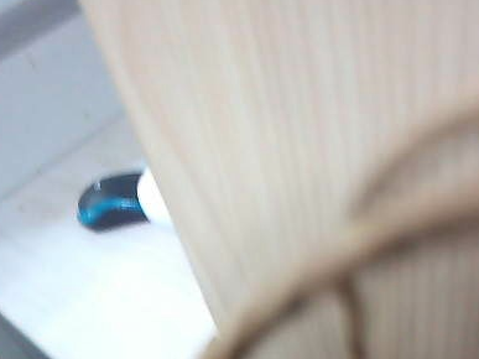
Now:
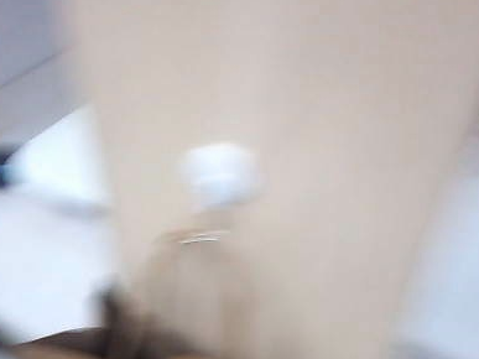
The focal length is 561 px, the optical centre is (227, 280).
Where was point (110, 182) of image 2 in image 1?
[212, 182]
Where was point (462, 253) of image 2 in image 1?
out of view
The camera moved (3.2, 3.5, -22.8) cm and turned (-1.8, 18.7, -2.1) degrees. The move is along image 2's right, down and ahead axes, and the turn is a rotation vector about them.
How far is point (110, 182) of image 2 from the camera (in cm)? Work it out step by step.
Same point in image 1: (212, 182)
Lens distortion: small
With the camera's turn undone = (212, 182) rotated by (1.8, -18.7, 2.1) degrees = (24, 153)
Parallax in x = 24 - 110 = -86 px
Pixels from centre = 24 - 227 = -203 px
Depth = (focal length × move right - pixels from centre × move ahead) / parallax = (561 × 3.2 - (-203) × (-22.8)) / (-86) = (1795.2 - 4628.4) / (-86) = -2833.2 / (-86) = 32.9 cm
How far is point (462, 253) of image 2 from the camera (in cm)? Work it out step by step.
Same point in image 1: out of view, so can't triangulate
Depth ≈ 52.8 cm
